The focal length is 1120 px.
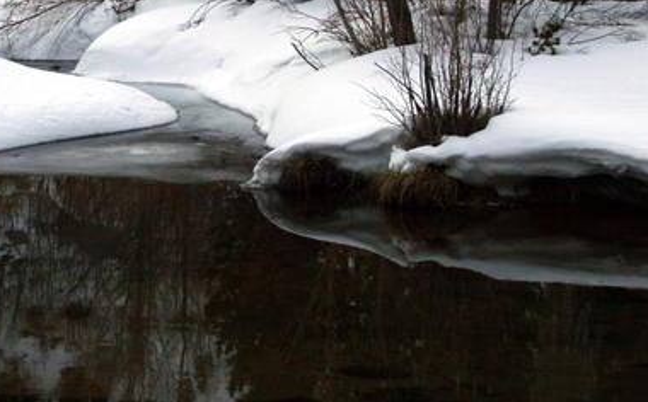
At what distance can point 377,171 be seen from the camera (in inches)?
402

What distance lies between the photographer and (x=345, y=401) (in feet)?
18.6

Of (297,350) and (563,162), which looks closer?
(297,350)

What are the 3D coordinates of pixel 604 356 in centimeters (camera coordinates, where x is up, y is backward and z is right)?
(-83, -636, 150)

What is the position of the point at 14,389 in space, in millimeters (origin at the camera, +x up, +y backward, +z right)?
(-963, -5686, -1577)

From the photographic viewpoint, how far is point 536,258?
833cm

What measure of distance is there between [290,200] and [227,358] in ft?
13.5

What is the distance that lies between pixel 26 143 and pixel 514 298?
7283 mm

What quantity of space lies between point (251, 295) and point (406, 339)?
1228 millimetres

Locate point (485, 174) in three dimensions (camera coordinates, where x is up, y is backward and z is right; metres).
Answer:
(0.23, -9.60, 1.33)

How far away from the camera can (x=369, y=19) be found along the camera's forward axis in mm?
14240

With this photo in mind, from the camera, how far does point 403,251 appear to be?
858cm

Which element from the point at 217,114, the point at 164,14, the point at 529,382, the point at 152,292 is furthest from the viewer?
the point at 164,14

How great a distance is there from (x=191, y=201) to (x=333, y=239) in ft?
5.83

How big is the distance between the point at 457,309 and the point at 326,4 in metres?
12.1

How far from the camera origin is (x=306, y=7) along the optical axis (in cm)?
1895

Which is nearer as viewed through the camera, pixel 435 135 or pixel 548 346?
pixel 548 346

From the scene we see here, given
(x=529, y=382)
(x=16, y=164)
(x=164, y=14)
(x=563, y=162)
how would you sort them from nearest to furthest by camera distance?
(x=529, y=382) → (x=563, y=162) → (x=16, y=164) → (x=164, y=14)

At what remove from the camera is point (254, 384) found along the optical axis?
591cm

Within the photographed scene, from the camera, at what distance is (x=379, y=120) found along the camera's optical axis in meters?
10.5

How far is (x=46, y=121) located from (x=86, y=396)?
8.20 metres

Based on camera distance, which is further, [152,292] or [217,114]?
[217,114]

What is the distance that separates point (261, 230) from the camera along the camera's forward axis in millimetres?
9098
